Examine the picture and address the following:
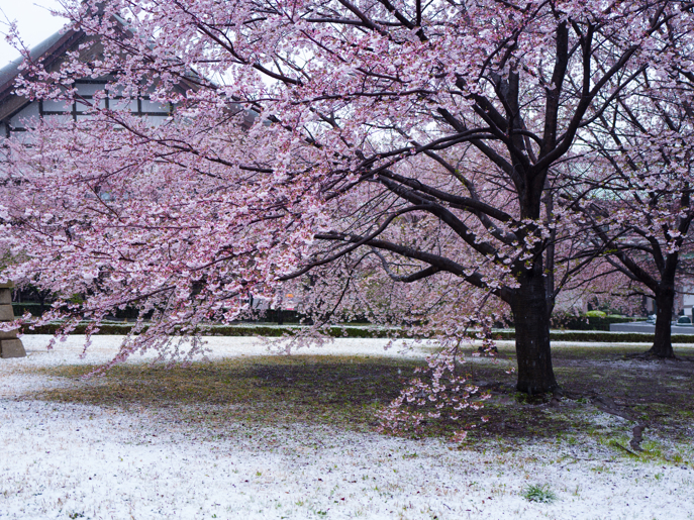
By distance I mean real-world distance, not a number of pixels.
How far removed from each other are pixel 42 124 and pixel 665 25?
49.1ft

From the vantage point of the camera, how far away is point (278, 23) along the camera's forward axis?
23.2 ft

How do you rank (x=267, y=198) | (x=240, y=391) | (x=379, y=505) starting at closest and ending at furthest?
1. (x=379, y=505)
2. (x=267, y=198)
3. (x=240, y=391)

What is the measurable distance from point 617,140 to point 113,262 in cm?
862

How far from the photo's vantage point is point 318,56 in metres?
7.52

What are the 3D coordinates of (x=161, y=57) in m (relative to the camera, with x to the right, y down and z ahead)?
(-2.31, -2.52, 8.10)

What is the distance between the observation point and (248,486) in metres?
4.98

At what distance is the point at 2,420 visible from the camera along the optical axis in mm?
7261

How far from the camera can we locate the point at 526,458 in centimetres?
607

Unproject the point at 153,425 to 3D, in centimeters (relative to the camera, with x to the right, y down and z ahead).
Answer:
(-220, 188, 730)

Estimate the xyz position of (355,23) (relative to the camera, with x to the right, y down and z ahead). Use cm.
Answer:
(9, -272, 751)

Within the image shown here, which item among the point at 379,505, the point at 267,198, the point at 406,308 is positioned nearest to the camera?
the point at 379,505

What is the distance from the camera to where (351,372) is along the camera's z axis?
13.4m

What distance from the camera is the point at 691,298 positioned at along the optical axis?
45701mm

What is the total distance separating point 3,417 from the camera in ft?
24.4

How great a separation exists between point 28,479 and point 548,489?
4039 mm

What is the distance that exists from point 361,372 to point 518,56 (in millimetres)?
8153

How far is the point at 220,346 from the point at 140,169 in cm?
1034

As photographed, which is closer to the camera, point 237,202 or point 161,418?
point 237,202

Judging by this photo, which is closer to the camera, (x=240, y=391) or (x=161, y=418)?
(x=161, y=418)

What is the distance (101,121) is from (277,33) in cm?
302

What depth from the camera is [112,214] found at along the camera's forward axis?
8180mm

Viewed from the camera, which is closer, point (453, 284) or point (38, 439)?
point (38, 439)
